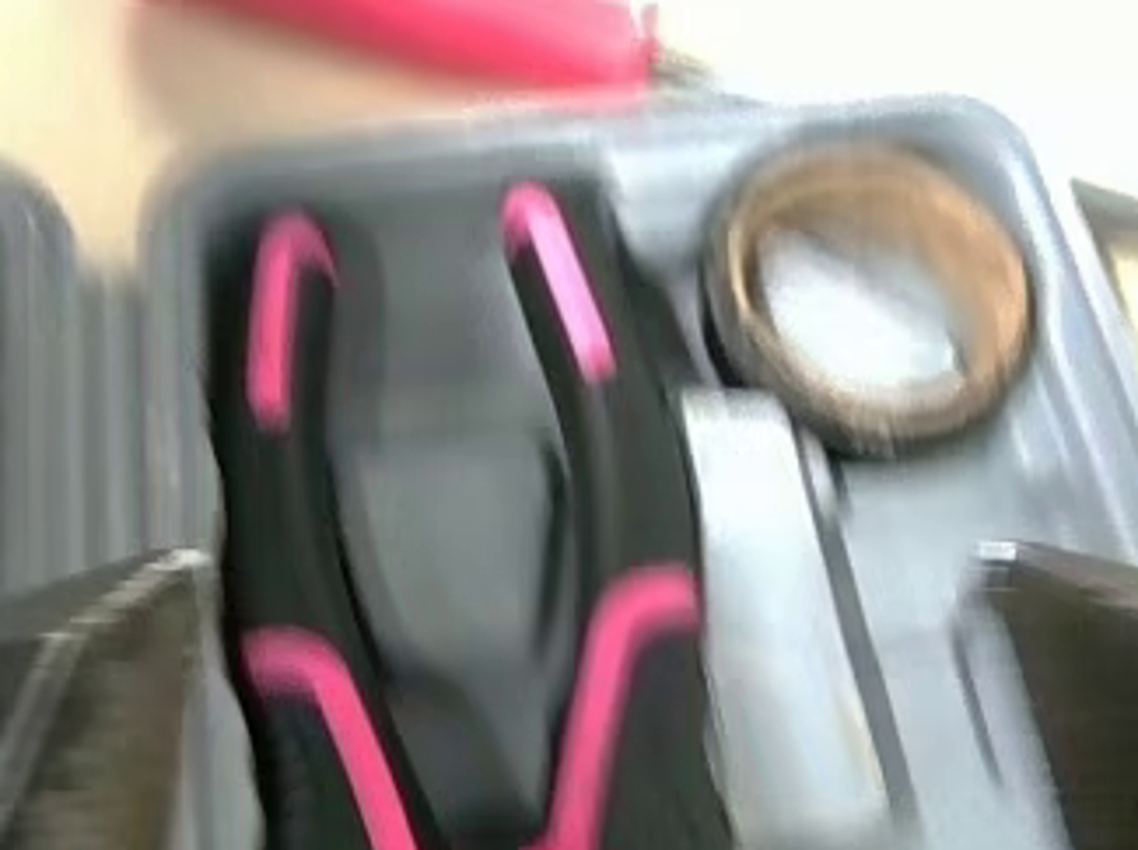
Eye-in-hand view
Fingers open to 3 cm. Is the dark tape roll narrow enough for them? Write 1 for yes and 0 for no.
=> 0
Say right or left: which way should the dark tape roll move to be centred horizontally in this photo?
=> left
